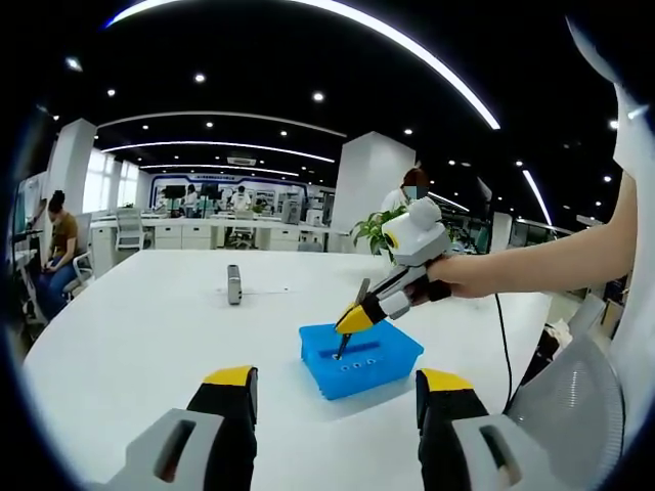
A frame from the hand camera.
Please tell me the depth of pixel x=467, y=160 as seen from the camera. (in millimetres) Looks like 3155 mm.
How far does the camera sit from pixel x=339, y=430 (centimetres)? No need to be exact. About 19 cm from the camera.
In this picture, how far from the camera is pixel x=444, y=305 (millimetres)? The camera is 648 mm from pixel x=444, y=305.
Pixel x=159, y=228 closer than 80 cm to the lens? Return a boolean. false
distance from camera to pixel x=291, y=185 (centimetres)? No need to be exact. Looks like 493 cm.
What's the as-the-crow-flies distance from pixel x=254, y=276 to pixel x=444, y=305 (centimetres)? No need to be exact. About 64 cm.
